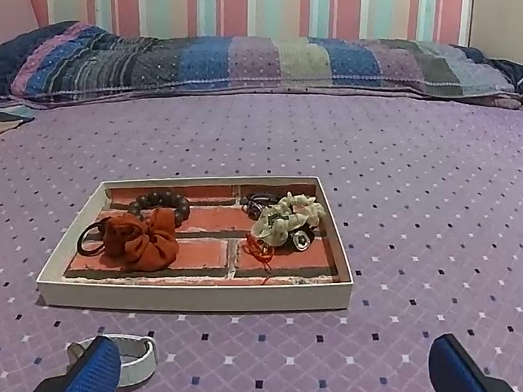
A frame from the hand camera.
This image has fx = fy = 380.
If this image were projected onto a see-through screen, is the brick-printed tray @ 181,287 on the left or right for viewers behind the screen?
Right.

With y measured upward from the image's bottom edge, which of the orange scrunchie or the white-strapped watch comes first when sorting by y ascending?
The white-strapped watch.

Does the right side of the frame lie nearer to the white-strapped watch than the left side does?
No.

